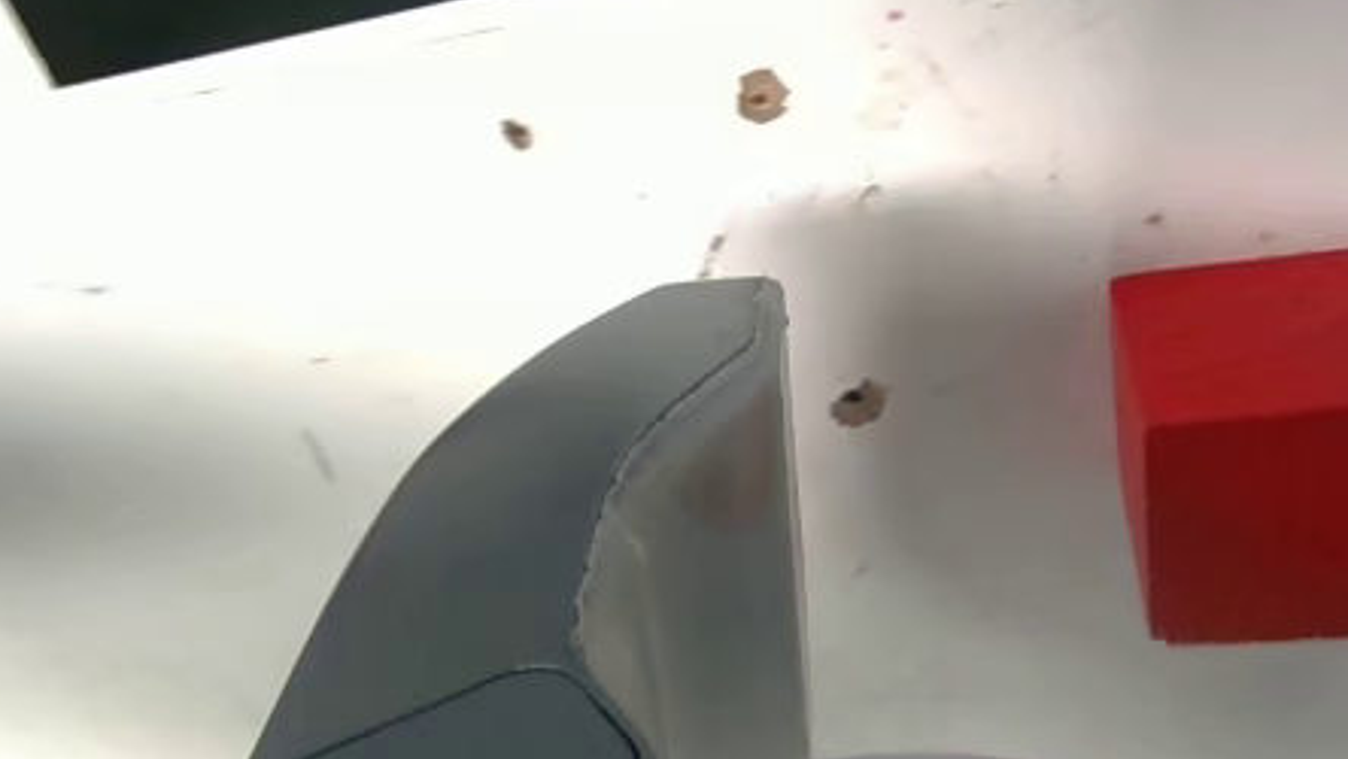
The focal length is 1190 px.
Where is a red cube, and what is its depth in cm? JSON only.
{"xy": [1294, 444], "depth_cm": 14.3}
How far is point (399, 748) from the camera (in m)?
0.072
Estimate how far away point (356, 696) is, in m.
0.076
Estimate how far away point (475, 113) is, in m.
0.178
